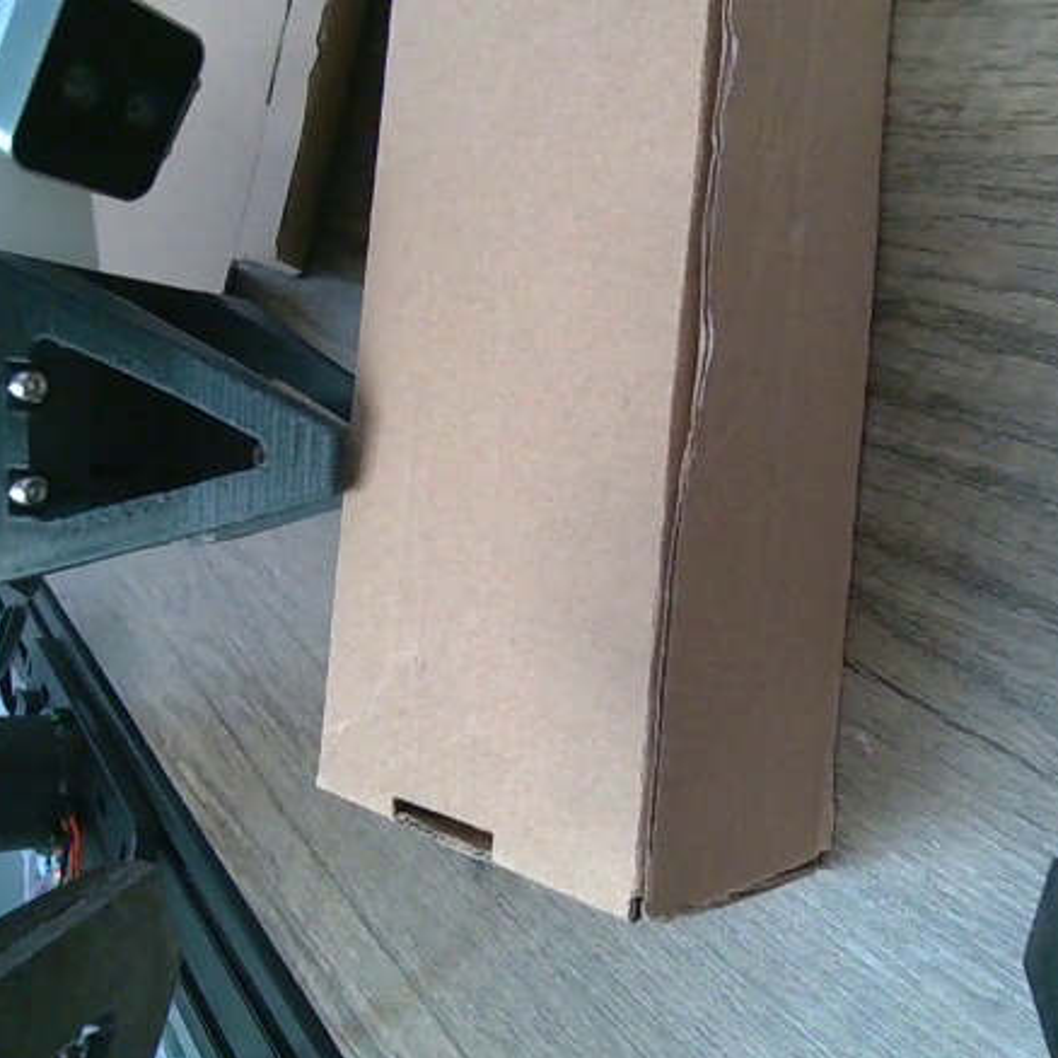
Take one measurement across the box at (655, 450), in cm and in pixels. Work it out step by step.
Real size ≈ 9.9 cm
Endpoints: (355, 428), (856, 466)
Apparent size = sqrt((856 - 355)^2 + (466 - 428)^2) = 502 px
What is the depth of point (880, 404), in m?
0.168
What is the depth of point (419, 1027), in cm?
25.1
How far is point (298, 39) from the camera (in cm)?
34.7
